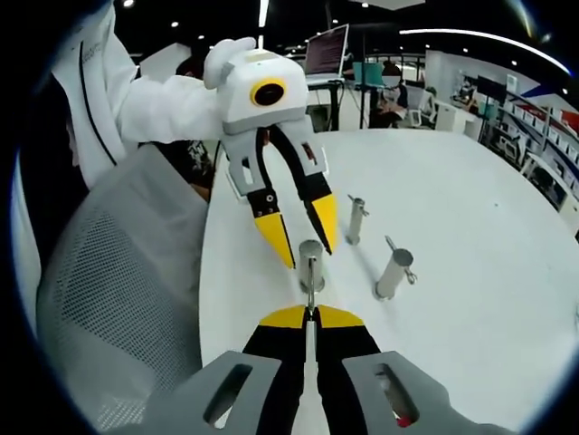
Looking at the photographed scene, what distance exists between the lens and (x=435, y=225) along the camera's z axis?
0.25 meters

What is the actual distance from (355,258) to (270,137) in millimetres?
167

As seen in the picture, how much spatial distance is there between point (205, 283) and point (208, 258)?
3.8 centimetres

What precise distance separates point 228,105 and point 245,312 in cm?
19.3

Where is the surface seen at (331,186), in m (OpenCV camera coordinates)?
(0.054, -0.063, 0.335)

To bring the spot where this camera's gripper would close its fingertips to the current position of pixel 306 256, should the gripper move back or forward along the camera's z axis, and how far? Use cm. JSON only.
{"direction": "forward", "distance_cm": 2.4}

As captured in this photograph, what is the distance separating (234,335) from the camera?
16.0 cm

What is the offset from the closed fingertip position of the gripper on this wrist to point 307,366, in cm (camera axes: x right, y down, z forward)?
(0.1, 6.7, 1.0)

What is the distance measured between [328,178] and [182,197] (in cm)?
26.9

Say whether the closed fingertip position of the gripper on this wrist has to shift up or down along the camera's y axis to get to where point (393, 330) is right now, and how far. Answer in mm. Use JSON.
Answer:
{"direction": "down", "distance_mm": 45}

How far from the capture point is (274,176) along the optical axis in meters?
0.38

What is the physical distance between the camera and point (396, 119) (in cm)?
192.2

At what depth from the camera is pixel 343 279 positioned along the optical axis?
201mm

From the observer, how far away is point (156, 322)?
152mm

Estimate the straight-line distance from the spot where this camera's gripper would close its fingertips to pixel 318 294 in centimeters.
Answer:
6.8

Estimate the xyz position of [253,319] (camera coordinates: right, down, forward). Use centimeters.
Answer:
(-4.8, 10.0, 17.4)

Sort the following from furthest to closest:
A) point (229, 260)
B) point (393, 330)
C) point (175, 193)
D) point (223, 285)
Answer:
point (175, 193), point (229, 260), point (223, 285), point (393, 330)

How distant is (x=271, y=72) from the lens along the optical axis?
0.338 feet

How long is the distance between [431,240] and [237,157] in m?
0.26

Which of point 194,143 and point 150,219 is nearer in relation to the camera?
point 150,219

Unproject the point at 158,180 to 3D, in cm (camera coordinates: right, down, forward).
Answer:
(-22.5, -6.4, 23.7)

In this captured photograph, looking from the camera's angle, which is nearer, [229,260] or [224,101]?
[224,101]

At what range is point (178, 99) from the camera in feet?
0.57

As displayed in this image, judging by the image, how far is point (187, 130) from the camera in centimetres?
19.6

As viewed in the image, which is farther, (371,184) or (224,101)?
(371,184)

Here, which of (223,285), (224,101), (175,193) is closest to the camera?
(224,101)
